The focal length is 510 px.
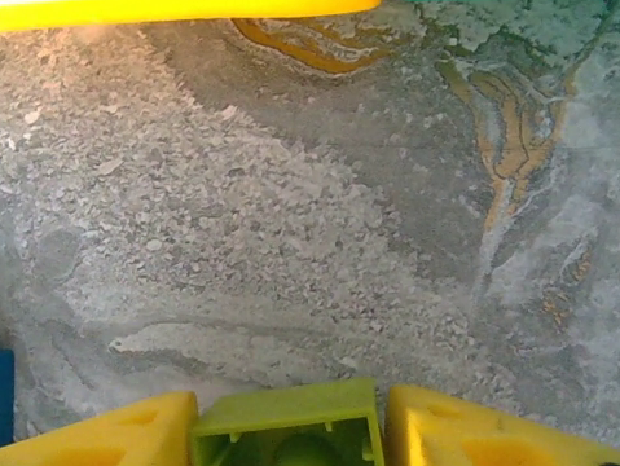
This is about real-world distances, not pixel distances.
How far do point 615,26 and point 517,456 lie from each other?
0.082 metres

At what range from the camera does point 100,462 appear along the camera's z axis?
71mm

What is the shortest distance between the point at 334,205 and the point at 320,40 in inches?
1.37

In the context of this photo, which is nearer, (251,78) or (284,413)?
(284,413)

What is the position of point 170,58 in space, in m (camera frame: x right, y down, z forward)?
(-0.031, -0.039, 0.109)

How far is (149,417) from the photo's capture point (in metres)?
0.079

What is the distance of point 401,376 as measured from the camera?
0.103m

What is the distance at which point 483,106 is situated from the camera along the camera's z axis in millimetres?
102

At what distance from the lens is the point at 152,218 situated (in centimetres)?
10.9

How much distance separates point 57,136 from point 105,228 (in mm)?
24

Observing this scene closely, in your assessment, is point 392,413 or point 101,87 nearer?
point 392,413

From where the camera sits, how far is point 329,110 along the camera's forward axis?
105mm

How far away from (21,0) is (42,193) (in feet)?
0.156

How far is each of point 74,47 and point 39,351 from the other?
0.230 feet

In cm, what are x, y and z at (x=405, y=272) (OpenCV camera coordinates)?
(1.9, 0.8, 10.3)

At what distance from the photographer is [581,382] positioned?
99 mm

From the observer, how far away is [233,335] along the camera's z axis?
4.22 inches

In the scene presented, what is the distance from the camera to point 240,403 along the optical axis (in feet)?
0.308

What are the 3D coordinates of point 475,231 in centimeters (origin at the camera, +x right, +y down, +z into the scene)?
(3.3, 0.0, 10.2)

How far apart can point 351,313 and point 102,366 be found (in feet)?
0.185
